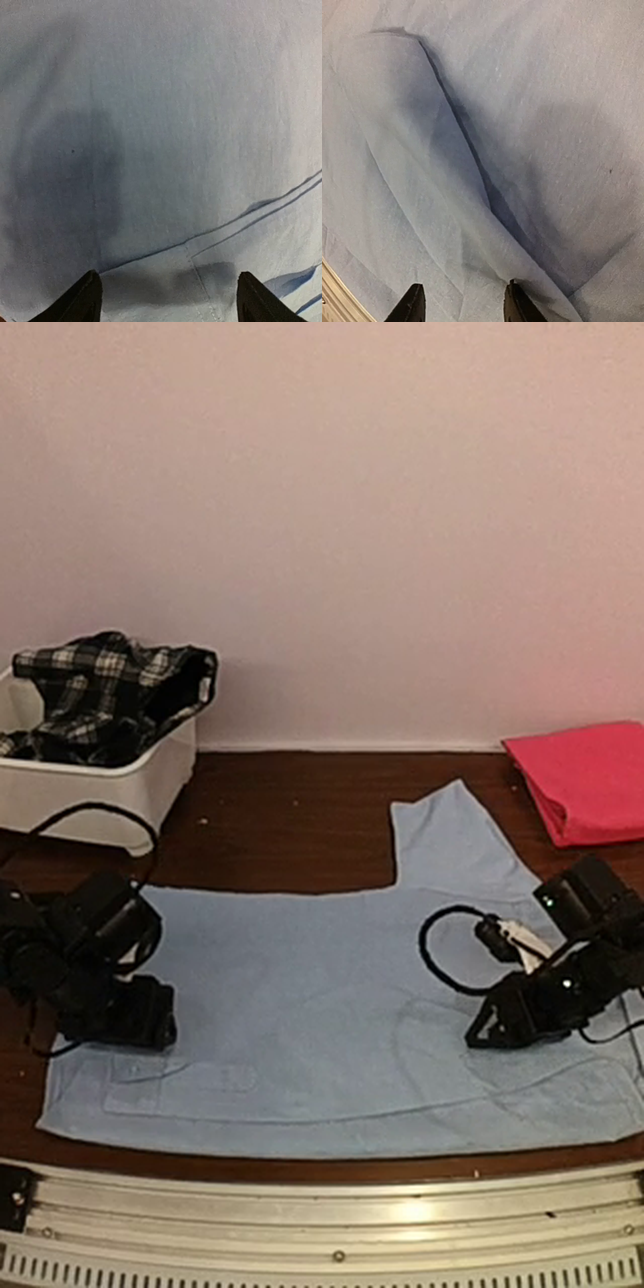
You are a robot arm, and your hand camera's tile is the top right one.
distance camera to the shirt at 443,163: 11.4 cm.
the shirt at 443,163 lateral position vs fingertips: Left by 1.0 cm.
